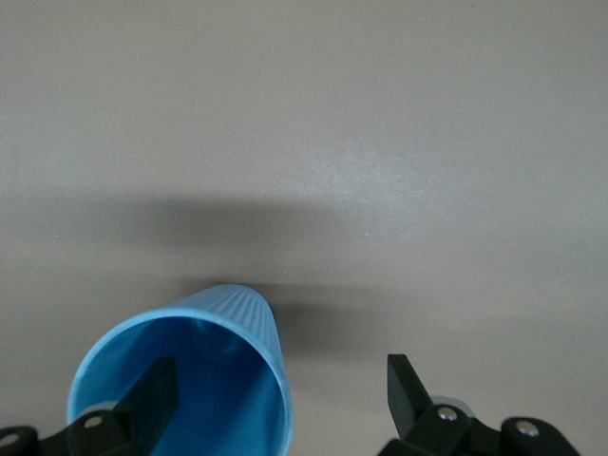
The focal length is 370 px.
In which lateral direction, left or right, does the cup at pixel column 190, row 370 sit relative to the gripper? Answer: Left, that's it.
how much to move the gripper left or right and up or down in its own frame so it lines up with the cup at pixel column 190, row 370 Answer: The gripper should go 5.7 centimetres to the left and 2.9 centimetres down.
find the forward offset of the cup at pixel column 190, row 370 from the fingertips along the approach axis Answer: About 4.8 centimetres, forward only.
